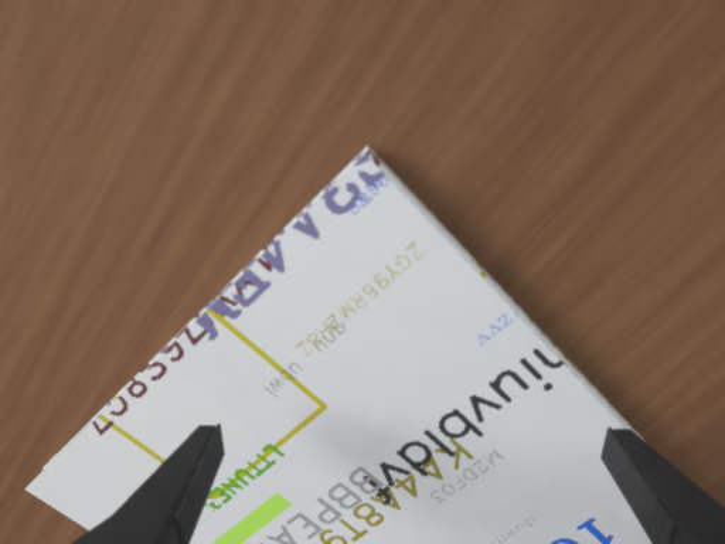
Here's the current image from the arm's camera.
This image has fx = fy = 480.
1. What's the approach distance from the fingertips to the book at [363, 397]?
0.7 in
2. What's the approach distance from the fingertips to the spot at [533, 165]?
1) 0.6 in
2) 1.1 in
2
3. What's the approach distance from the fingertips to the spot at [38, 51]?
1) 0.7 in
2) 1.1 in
2
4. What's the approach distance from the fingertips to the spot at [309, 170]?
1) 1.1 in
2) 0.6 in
1
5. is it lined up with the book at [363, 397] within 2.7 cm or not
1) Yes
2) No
1
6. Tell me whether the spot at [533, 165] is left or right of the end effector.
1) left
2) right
2
